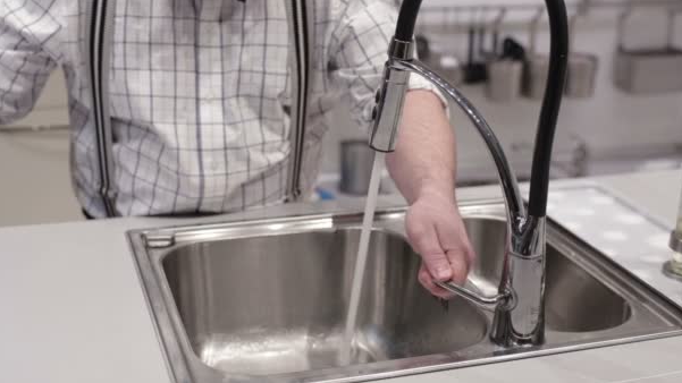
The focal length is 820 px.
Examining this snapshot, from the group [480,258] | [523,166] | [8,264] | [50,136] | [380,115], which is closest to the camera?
[380,115]

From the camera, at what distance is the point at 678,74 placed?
2.51m

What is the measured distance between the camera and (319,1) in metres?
1.12

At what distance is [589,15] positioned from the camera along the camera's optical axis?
2.48 meters

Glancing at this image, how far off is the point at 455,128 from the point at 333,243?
4.81ft

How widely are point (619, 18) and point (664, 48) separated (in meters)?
0.19

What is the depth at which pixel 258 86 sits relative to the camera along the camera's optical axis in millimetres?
1125

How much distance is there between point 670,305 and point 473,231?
31 centimetres

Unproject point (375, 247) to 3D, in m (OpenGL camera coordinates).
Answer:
(0.05, -0.07, -1.09)

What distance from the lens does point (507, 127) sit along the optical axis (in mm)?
2534

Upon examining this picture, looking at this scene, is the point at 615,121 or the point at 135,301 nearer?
the point at 135,301

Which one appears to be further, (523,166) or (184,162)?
(523,166)

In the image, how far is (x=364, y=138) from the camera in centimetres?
239

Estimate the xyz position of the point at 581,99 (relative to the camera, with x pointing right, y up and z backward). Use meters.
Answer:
(0.71, 0.27, -2.41)

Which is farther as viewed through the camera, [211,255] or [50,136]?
[50,136]

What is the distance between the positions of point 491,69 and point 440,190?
1.36 meters

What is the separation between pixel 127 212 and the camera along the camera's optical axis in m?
1.17

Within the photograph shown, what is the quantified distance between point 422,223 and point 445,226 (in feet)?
0.09

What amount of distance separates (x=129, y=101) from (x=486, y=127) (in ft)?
1.77

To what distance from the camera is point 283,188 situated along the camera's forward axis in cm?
124

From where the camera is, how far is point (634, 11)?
2.51m

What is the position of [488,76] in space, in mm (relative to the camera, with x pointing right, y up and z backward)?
(418, 326, -2330)

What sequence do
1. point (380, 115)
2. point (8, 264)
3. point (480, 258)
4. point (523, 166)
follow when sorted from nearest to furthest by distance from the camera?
point (380, 115)
point (8, 264)
point (480, 258)
point (523, 166)
